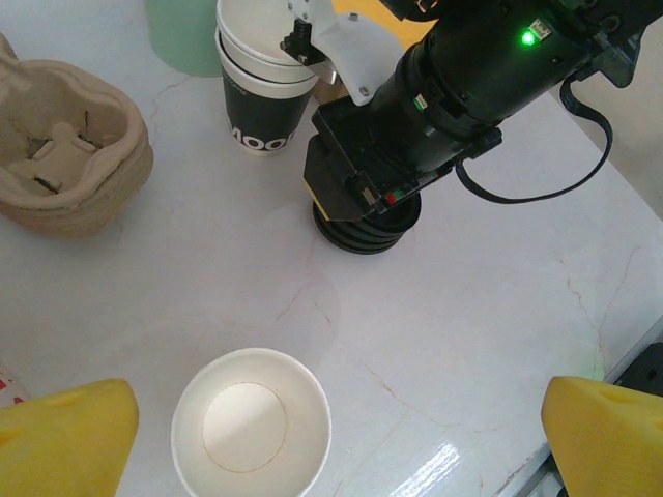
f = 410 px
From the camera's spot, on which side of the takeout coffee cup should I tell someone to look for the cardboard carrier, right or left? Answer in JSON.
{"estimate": "left"}

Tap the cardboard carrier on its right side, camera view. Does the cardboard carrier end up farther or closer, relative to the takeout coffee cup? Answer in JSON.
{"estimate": "farther"}

